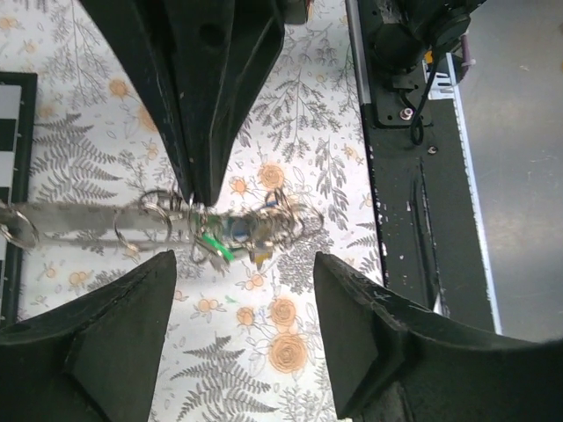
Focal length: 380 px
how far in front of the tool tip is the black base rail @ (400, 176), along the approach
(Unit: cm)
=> approx. 23.8 centimeters
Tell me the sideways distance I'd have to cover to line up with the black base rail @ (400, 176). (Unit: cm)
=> 18.2 centimeters right
